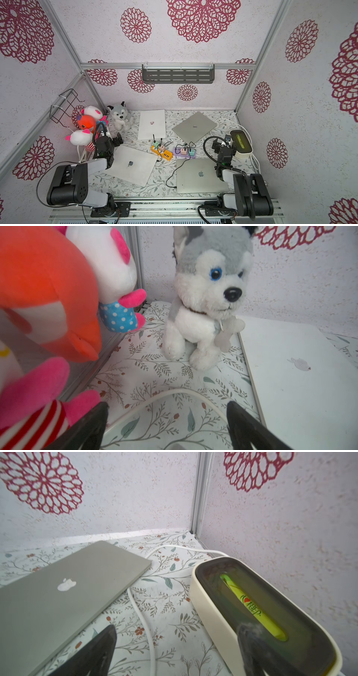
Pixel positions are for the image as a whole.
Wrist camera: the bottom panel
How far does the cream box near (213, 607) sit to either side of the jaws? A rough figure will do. It comes to 0.05 metres to the right.
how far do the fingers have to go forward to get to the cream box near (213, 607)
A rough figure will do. Roughly 0.07 metres.
